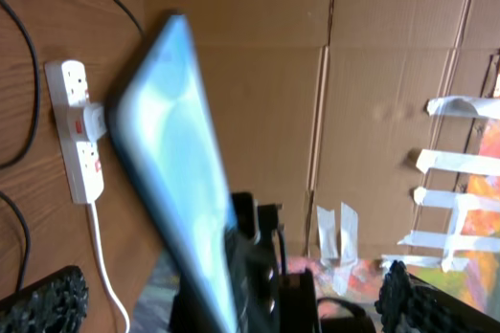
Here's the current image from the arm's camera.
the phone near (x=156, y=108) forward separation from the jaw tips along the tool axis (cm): 1
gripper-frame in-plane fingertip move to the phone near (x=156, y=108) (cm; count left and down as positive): +2, -5
